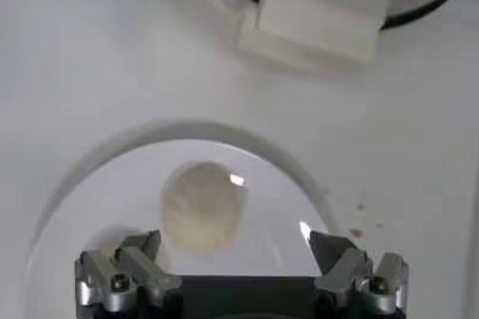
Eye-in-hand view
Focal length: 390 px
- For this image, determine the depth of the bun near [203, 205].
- The camera sees the bun near [203, 205] at a depth of 39.5 centimetres.
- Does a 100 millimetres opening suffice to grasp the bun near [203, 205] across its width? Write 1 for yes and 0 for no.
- 1
